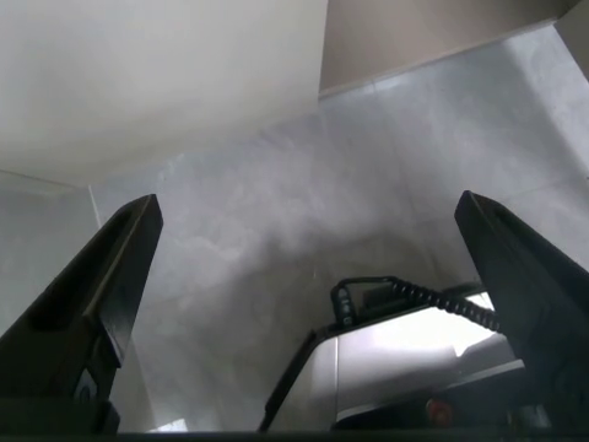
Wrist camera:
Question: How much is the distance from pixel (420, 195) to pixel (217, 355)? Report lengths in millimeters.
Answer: Best guess: 464 mm.

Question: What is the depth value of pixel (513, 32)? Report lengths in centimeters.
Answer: The depth is 64.2 cm.

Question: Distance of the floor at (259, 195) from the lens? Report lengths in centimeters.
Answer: Around 72.8 cm.

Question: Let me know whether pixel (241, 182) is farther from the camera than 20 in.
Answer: Yep

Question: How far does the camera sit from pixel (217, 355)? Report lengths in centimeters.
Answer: I'd say 71.4 cm.

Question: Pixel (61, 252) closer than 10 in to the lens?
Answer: Nope

